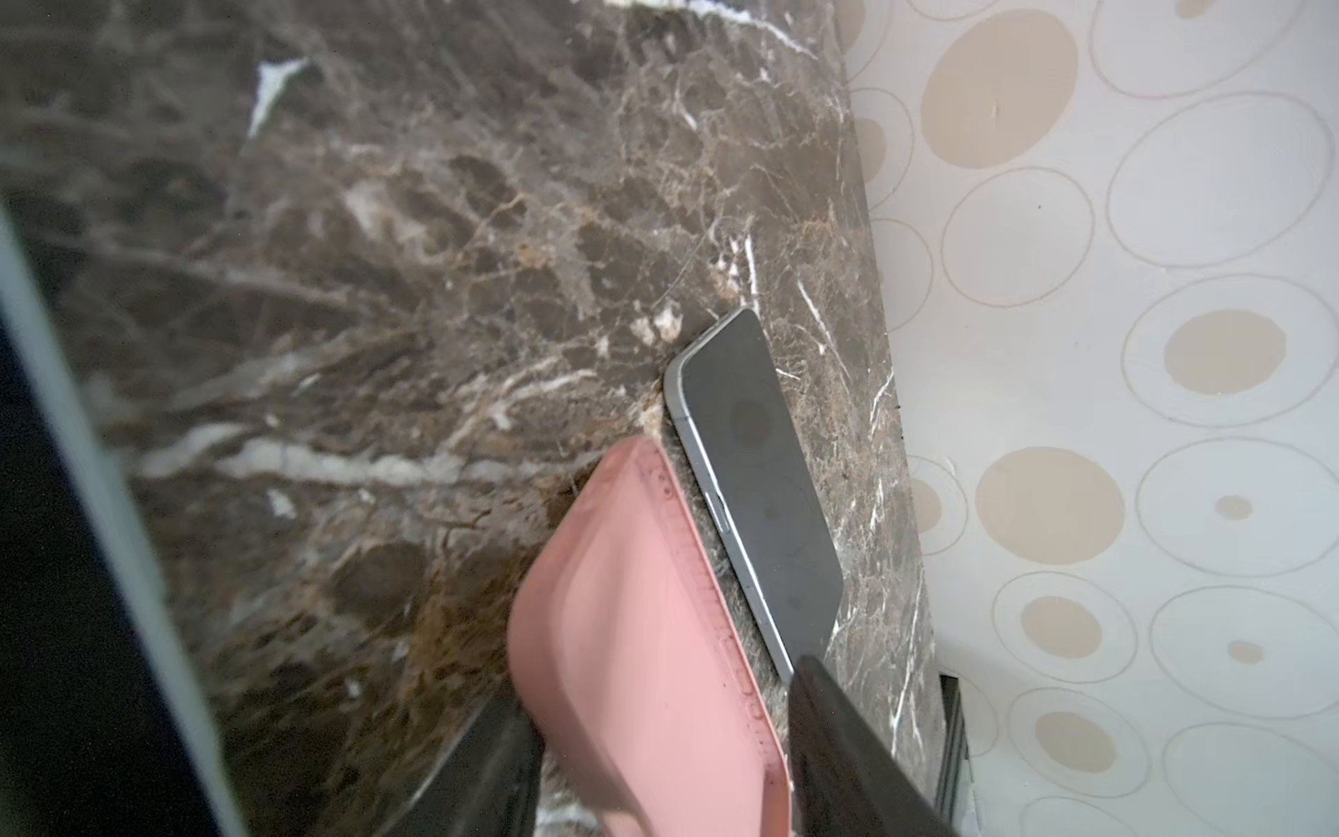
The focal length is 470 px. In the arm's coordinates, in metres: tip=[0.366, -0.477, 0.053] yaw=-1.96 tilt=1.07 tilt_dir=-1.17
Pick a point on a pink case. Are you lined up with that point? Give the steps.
Pink case: pixel (657, 722)
Going straight down, the gripper lands at: (558, 655)
Error right in the picture ≈ 0.025 m
Error up in the picture ≈ -0.019 m
Picture right, in the arm's axes = (cos(yaw), sin(yaw)) = (cos(-1.96), sin(-1.96)) = (-0.379, -0.925)
Picture up, in the arm's axes = (-sin(yaw), cos(yaw)) = (0.925, -0.379)
Move = error right × picture right + error up × picture up = 0.025 × (-0.379, -0.925) + (-0.019) × (0.925, -0.379) = (-0.027, -0.016) m
New position = tip + move = (0.366, -0.477) + (-0.027, -0.016) = (0.339, -0.493) m
Distance to move = √((-0.027)² + (-0.016)²) = 0.031 m
Lined up (within 0.02 m)? 0.031 ≥ 0.02, so no
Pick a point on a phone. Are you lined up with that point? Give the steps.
Phone: pixel (722, 388)
Going straight down, the gripper lands at: (558, 655)
Error right in the picture ≈ 0.063 m
Error up in the picture ≈ 0.075 m
Picture right, in the arm's axes = (cos(yaw), sin(yaw)) = (cos(-1.96), sin(-1.96)) = (-0.379, -0.925)
Picture up, in the arm's axes = (-sin(yaw), cos(yaw)) = (0.925, -0.379)
Move = error right × picture right + error up × picture up = 0.063 × (-0.379, -0.925) + 0.075 × (0.925, -0.379) = (0.045, -0.087) m
New position = tip + move = (0.366, -0.477) + (0.045, -0.087) = (0.411, -0.564) m
Distance to move = √(0.045² + (-0.087)²) = 0.098 m
Lined up (within 0.02 m)? 0.098 ≥ 0.02, so no
